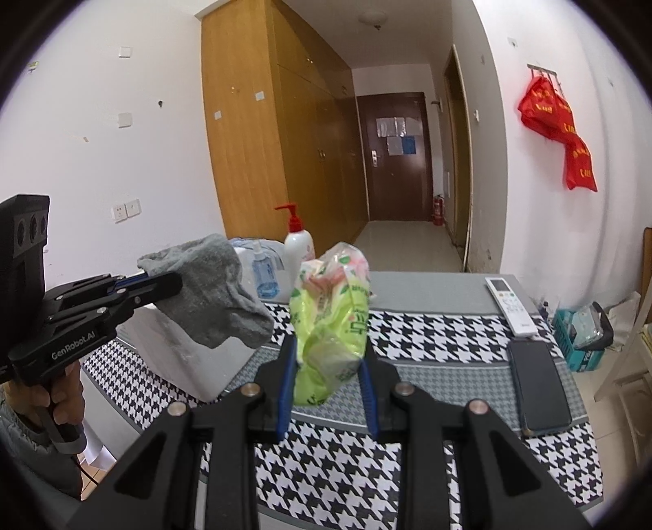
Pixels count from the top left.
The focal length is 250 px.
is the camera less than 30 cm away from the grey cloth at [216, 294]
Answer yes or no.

Yes.

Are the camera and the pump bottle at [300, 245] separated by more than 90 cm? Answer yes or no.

No.

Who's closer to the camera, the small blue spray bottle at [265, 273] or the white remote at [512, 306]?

The white remote.

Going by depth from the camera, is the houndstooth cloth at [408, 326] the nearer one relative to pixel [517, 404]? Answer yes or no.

No.

